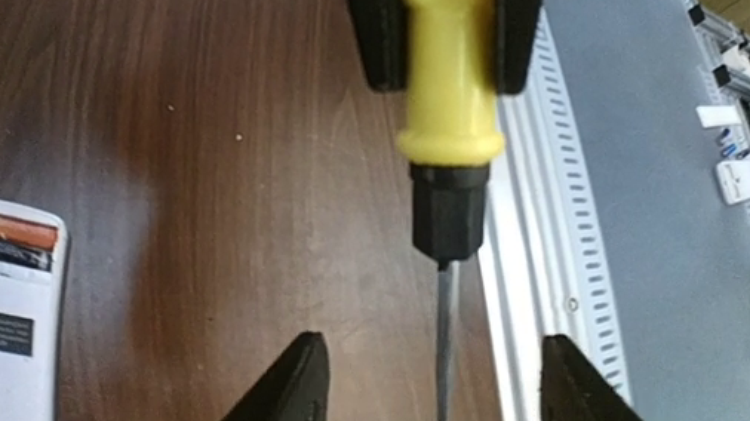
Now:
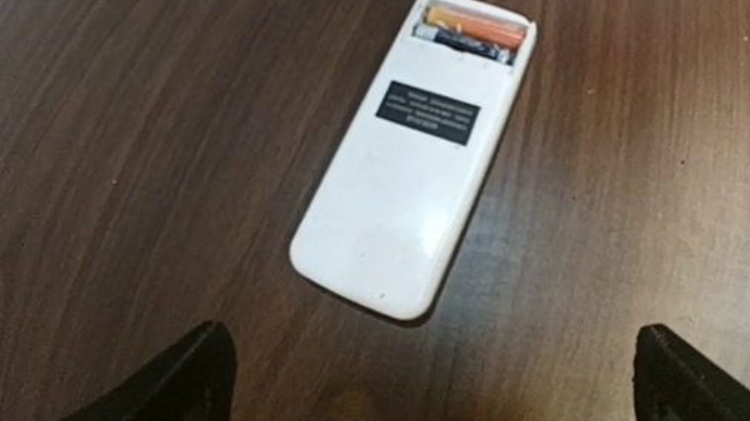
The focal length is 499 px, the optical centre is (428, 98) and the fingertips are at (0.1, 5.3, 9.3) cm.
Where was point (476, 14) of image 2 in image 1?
[14, 219]
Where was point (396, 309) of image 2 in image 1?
out of view
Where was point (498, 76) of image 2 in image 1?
[42, 285]
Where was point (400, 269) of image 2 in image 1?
out of view
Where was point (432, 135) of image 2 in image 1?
[4, 352]
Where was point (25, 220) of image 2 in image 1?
out of view
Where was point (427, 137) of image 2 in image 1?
[2, 354]
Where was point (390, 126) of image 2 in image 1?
out of view
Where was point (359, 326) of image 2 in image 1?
out of view
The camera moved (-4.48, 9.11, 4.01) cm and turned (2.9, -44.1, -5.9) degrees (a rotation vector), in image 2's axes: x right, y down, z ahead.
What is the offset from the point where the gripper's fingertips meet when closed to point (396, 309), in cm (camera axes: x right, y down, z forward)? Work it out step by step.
Same point in image 1: out of view, so can't triangulate
Estimated depth: about 15.6 cm
Right of the camera: about -1.1 cm
Down from the camera: about 7.0 cm
From the fingertips = (right, down, depth) - fingertips = (-1.1, 7.0, 15.6) - (0.1, 5.3, 9.3) = (-1.2, 1.7, 6.3) cm
Would the fingertips close on that exact spot? no
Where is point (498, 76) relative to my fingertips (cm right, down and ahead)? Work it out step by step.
Same point in image 1: (42, 285)
Lens distortion: too large to triangulate
Estimated depth: about 19.4 cm
Right of the camera = (x - centre x) * depth / focal length = (498 - 428) * 19.4 / 499 = 2.7 cm
Down from the camera = (y - centre y) * depth / focal length = (76 - 98) * 19.4 / 499 = -0.9 cm
From the fingertips = (right, down, depth) - fingertips = (2.7, -0.9, 19.4) - (0.1, 5.3, 9.3) = (2.6, -6.2, 10.1) cm
Would the fingertips close on that exact spot? no
